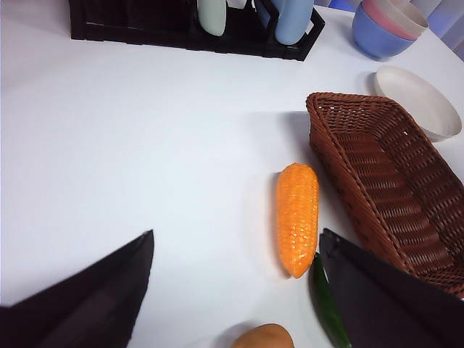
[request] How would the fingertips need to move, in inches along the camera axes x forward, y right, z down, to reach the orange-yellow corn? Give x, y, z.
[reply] (9.4, 2.7, -0.6)
